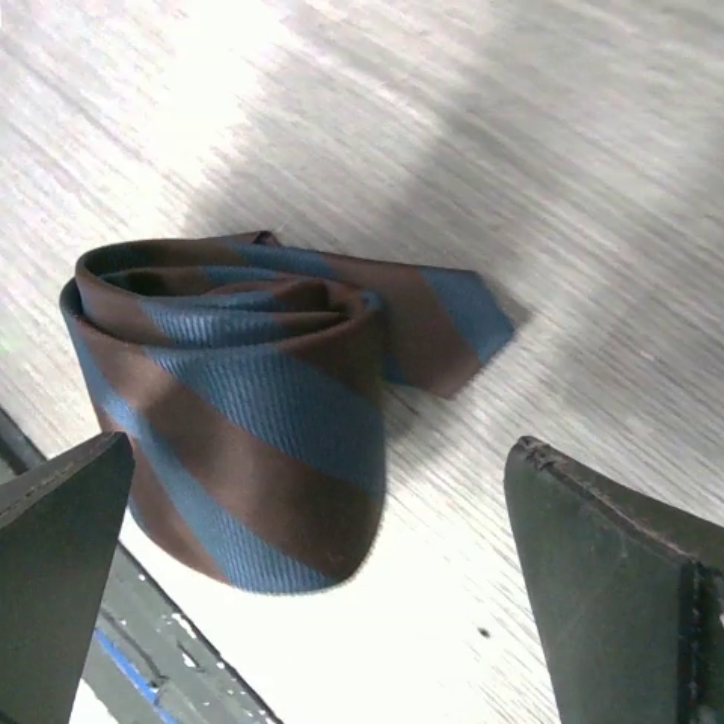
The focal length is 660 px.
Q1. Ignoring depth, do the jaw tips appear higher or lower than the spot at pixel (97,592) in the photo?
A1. higher

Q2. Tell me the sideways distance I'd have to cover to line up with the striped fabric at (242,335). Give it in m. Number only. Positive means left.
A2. 0.014

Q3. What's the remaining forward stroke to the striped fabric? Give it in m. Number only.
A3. 0.012

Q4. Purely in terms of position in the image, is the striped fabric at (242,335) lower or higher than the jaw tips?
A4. higher

